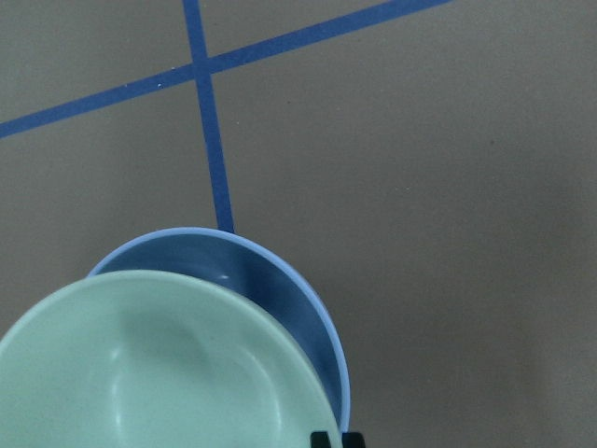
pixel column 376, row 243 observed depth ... 0.222 meters
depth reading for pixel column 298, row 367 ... 0.171 meters
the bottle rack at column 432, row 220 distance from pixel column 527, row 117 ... not in frame
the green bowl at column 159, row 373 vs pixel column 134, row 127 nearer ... the green bowl at column 159, row 373
